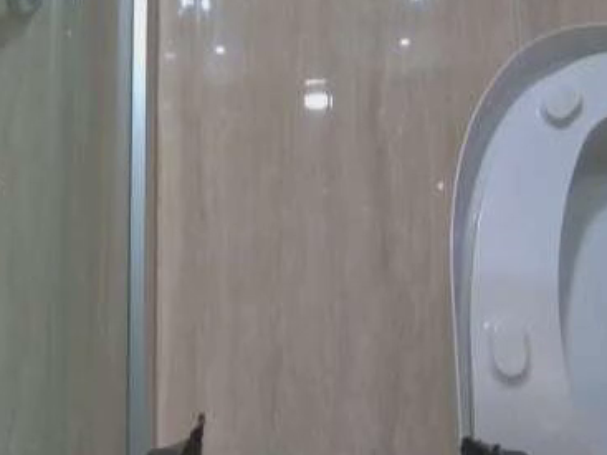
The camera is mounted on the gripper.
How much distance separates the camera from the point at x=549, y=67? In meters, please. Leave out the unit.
0.580

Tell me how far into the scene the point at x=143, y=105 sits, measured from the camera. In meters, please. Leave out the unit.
0.840

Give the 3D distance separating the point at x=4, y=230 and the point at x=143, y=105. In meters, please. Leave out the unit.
0.372

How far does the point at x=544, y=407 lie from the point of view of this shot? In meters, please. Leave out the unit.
0.431

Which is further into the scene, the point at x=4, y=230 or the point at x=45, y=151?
point at x=45, y=151

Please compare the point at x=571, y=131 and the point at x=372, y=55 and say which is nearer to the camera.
point at x=571, y=131

